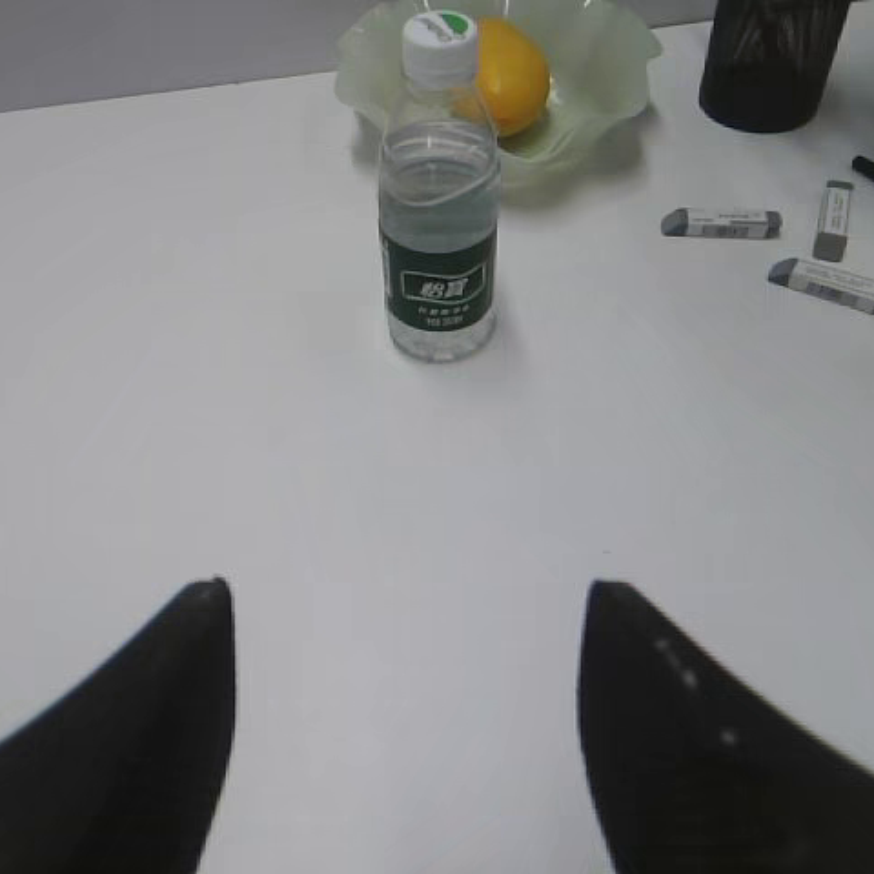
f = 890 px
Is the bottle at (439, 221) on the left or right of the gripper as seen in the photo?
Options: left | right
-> right
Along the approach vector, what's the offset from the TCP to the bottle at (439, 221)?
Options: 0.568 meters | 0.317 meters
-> 0.317 meters
